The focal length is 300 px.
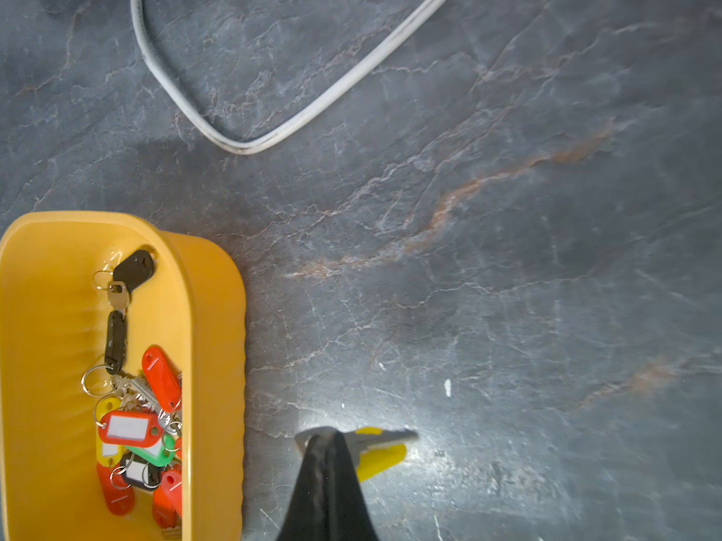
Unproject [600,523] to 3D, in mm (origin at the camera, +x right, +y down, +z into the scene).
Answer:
(112, 112, 158)

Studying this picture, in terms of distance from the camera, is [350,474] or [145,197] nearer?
[350,474]

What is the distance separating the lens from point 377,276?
175 mm

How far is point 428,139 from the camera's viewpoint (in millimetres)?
165

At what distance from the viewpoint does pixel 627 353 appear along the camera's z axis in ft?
0.497

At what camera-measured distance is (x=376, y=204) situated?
17.3 cm

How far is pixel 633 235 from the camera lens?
14.8 centimetres

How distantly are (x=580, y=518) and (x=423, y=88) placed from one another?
8.43 inches

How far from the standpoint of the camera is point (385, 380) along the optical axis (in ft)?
0.583

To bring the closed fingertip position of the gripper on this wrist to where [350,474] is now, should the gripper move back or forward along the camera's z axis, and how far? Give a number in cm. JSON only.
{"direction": "back", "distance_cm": 2.0}

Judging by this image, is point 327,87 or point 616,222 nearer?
point 616,222

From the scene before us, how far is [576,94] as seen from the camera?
0.150 m

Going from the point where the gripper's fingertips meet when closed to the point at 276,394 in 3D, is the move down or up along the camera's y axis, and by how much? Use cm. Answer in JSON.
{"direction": "down", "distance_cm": 2.6}

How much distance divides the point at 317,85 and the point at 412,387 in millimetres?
172

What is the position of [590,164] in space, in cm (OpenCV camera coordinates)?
(10.3, -4.5, 15.0)

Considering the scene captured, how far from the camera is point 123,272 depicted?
0.712 ft

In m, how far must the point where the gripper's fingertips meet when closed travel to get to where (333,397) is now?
0.094

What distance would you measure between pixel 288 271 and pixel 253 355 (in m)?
0.060

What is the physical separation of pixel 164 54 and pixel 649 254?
0.305 metres

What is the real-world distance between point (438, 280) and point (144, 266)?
0.208m

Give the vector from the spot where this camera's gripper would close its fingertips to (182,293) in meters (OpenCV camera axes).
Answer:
(-0.071, -0.040, 0.036)

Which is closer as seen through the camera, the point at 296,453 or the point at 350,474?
the point at 350,474

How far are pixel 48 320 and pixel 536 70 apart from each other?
335 millimetres

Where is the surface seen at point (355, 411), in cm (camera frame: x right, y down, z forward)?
(-0.4, 7.9, 18.3)

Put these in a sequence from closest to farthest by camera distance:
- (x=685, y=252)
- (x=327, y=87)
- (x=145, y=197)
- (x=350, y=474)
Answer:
(x=350, y=474), (x=685, y=252), (x=327, y=87), (x=145, y=197)

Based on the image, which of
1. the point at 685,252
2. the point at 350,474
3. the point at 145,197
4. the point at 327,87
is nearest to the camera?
the point at 350,474

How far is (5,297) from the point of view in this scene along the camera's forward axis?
0.563 feet
